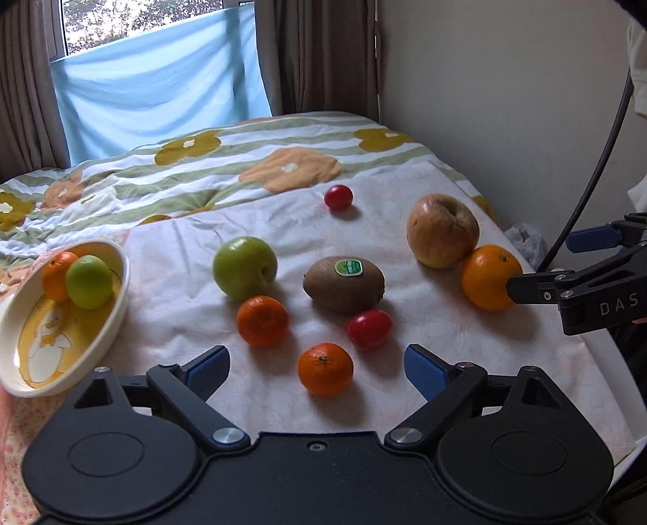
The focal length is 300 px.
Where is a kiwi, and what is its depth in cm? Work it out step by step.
Pixel: (343, 284)
Opposite edges: (302, 283), (384, 288)
Apparent size = √((384 - 302)² + (288 - 283)²) = 82 px
Real size ≈ 6.5 cm
Distance from the camera = focal length × real size / apparent size = 300 × 6.5 / 82 = 23.8 cm
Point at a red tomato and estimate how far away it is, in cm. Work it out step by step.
Pixel: (369, 329)
Opposite edges: (350, 340), (391, 319)
Apparent size = √((391 - 350)² + (340 - 319)²) = 46 px
Real size ≈ 3.4 cm
Distance from the camera = focal length × real size / apparent size = 300 × 3.4 / 46 = 22.2 cm
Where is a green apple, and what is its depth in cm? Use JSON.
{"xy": [89, 282], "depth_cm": 22.3}
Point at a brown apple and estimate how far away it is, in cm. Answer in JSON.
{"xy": [442, 229], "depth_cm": 23.8}
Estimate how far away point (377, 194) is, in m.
0.371
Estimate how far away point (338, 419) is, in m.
0.183
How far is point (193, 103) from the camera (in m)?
1.232
